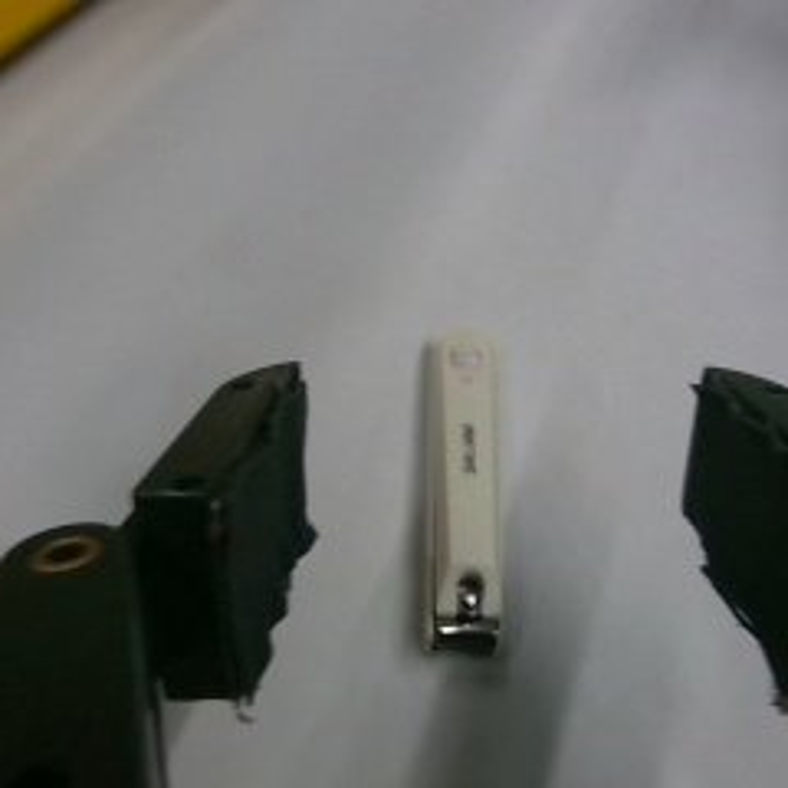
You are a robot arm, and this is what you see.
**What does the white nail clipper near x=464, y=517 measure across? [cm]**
That'd be about 1.3 cm.

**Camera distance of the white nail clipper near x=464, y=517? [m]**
Depth: 0.127 m.

